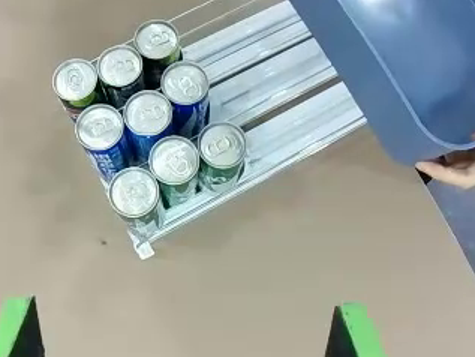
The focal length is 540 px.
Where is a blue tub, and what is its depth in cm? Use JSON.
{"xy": [439, 33], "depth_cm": 46.8}
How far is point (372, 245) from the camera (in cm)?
65.7
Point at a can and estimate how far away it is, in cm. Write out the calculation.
Position in the image: (173, 158)
Edge pixels: (156, 177), (198, 160)
Size in pixels = sqrt((198 - 156)^2 + (177 - 160)^2) = 45 px
Physical size: about 4.6 cm
Depth = focal length * physical size / size in pixels = 540 * 4.6 / 45 = 55.2 cm
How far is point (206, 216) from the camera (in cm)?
67.5
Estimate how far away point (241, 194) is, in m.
0.680
